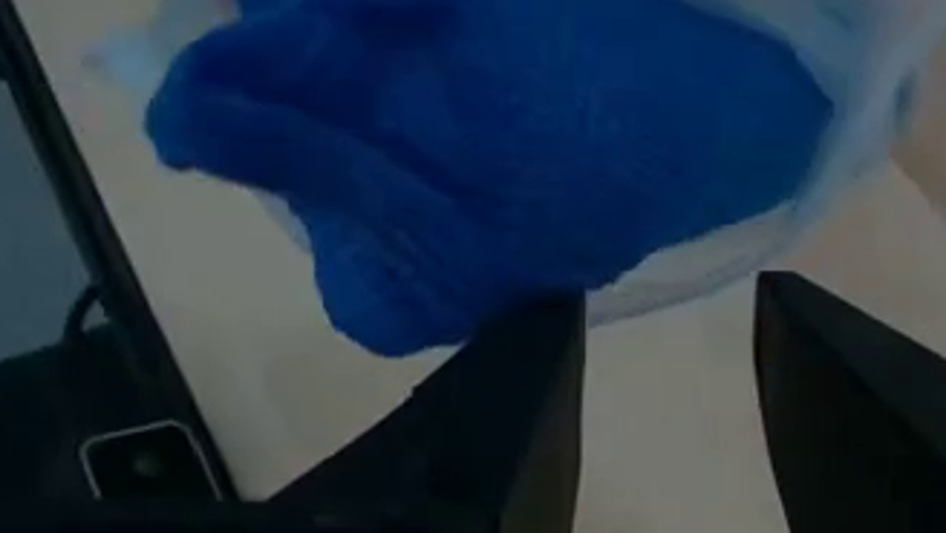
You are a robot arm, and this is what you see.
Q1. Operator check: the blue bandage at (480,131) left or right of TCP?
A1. left

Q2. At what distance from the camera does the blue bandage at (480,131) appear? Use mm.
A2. around 104 mm

